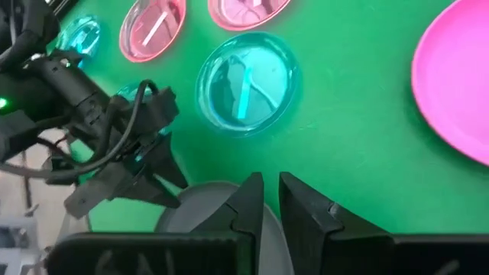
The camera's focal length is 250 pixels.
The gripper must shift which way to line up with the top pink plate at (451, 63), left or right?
right
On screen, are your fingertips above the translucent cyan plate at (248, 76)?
no
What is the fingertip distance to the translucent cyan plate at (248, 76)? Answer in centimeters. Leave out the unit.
27.2
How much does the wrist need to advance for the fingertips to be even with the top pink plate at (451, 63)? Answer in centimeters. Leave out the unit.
16.5
